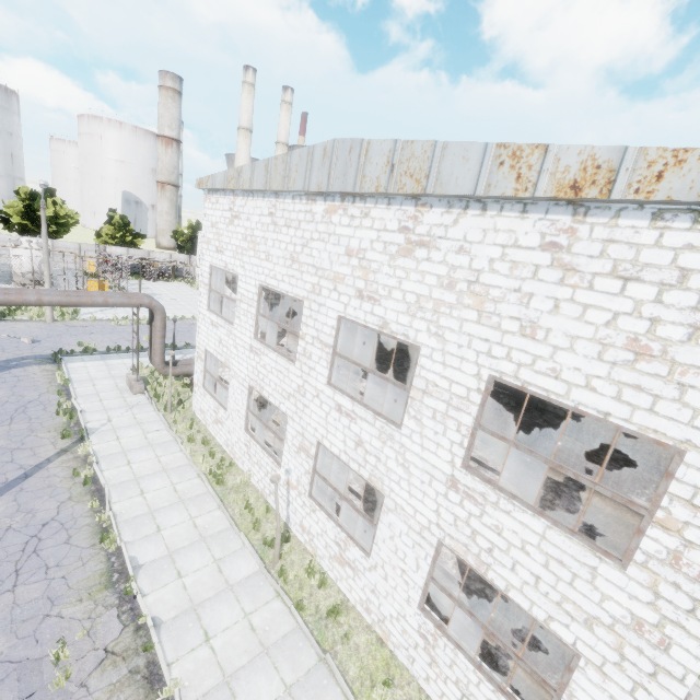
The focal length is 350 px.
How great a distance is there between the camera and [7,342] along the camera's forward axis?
22641 mm

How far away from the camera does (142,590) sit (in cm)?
945

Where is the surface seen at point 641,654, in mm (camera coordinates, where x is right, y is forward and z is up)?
(4398, 5281, -4596)

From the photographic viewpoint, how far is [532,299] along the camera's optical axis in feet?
19.9

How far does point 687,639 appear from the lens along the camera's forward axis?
489cm

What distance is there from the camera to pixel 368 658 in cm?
882

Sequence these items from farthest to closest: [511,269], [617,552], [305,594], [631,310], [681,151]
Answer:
[305,594]
[617,552]
[511,269]
[631,310]
[681,151]

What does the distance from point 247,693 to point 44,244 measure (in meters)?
31.4

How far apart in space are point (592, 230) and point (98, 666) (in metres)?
13.0

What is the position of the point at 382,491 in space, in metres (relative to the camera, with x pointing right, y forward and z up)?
(0.83, 8.96, -3.63)

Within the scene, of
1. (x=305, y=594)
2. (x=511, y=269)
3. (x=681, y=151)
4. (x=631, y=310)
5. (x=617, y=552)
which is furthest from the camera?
(x=305, y=594)

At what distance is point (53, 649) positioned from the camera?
7.89 m

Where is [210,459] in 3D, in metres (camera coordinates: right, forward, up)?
(-6.02, 15.10, -4.74)

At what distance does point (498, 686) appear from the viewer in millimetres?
7070

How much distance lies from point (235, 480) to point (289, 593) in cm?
527

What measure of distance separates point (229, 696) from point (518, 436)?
10343 millimetres

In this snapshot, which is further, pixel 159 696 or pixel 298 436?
pixel 298 436

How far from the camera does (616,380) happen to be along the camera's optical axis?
5.27 meters

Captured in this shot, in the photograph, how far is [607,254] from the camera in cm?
525

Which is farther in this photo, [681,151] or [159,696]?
[159,696]

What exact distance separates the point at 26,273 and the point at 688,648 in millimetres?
48574

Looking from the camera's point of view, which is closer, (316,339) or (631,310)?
(631,310)

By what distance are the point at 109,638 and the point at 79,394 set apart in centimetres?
1387
